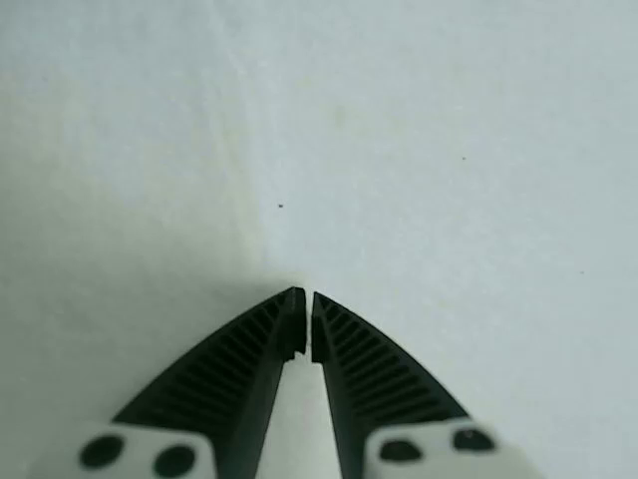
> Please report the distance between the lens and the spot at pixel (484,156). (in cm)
I'd say 14.1 cm.
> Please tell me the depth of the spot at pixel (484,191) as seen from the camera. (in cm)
I'd say 14.1 cm.
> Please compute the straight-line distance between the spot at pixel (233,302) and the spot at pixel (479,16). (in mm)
Around 112 mm, point to point.
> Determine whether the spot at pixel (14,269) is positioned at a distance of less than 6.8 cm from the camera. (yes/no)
no
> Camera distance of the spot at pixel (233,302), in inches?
The spot at pixel (233,302) sits about 4.9 in away.
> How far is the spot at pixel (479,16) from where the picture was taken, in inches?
The depth is 5.4 in.
